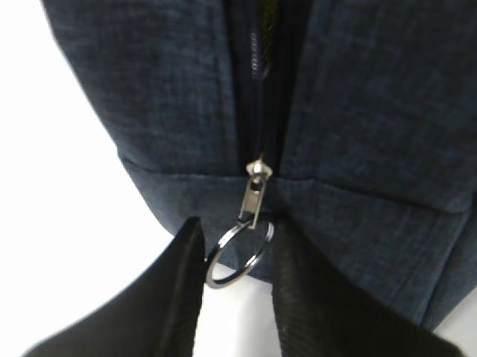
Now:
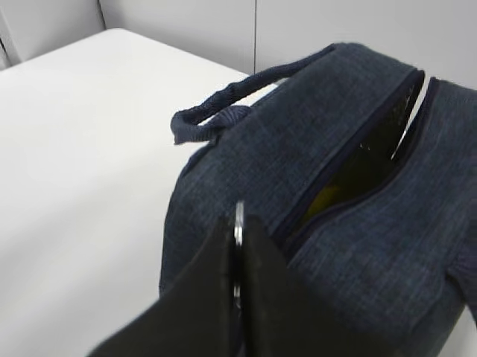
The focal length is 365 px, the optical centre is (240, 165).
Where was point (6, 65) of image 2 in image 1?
out of view
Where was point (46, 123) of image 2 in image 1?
out of view
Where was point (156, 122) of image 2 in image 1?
out of view
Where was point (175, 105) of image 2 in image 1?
out of view
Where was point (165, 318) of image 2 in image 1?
on the gripper
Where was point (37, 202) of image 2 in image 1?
out of view
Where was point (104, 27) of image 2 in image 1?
out of view
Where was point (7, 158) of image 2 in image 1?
out of view
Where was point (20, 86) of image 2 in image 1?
out of view
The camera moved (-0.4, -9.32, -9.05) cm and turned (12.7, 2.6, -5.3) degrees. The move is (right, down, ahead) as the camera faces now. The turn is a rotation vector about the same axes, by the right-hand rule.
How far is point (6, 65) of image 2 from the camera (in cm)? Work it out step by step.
Same point in image 1: out of view, so can't triangulate
Depth ≈ 72.6 cm
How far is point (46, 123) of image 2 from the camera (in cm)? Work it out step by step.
Same point in image 1: out of view, so can't triangulate
Depth ≈ 56.3 cm
